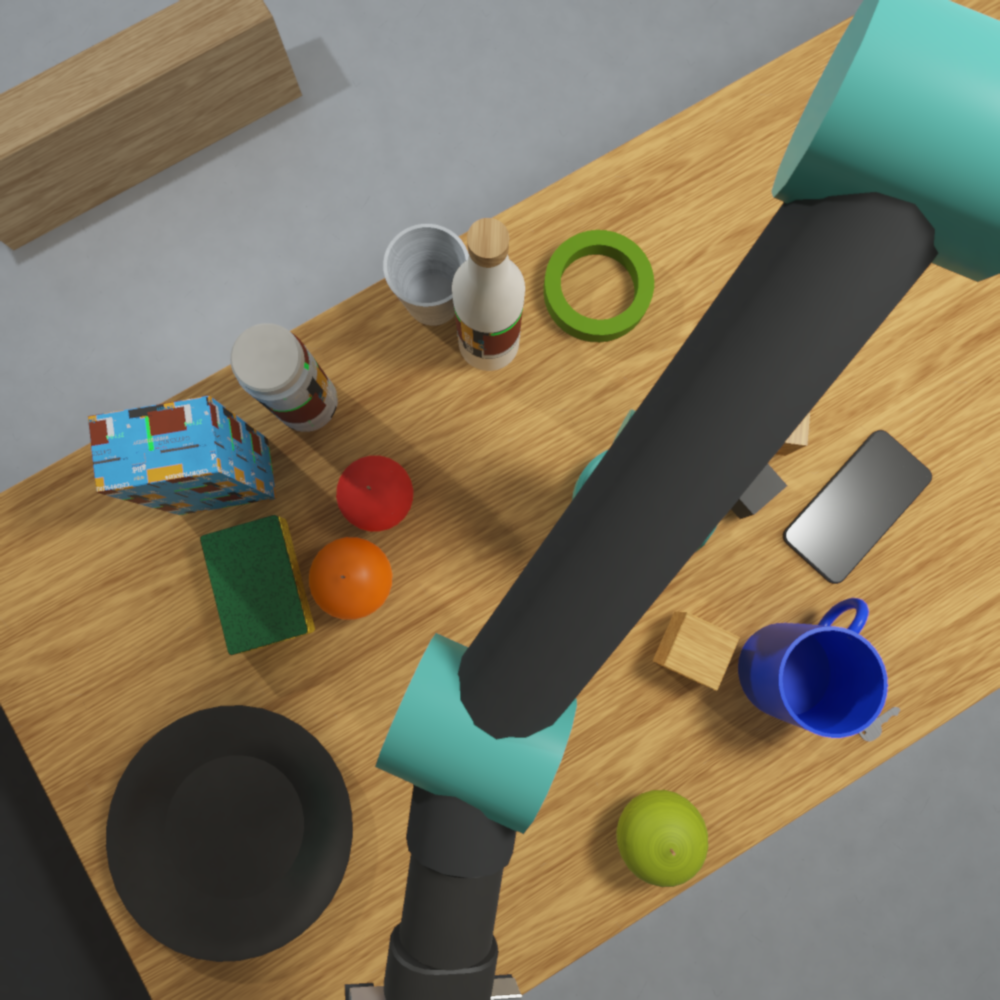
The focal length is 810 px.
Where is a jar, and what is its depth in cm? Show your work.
Location: (283, 377)
Opposite edges: (260, 402), (309, 352)
Span in pixels = sqrt((309 - 260)**2 + (402 - 352)**2) = 70 px
Actual span ~ 5.7 cm
Distance from the camera = focal length * actual span / span in pixels = 810 * 5.7 / 70 = 66.0 cm
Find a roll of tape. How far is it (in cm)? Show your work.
Location: (610, 249)
Opposite edges: (598, 230), (598, 342)
Span in pixels = 342 - 230 = 112 px
Actual span ~ 11.1 cm
Distance from the camera = focal length * actual span / span in pixels = 810 * 11.1 / 112 = 80.3 cm
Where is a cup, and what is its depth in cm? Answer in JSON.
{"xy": [425, 271], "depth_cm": 79.6}
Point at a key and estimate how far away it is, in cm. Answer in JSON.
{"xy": [876, 727], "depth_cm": 75.5}
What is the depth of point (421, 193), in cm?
179.4
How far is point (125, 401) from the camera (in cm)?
172.9
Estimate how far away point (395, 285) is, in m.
0.745
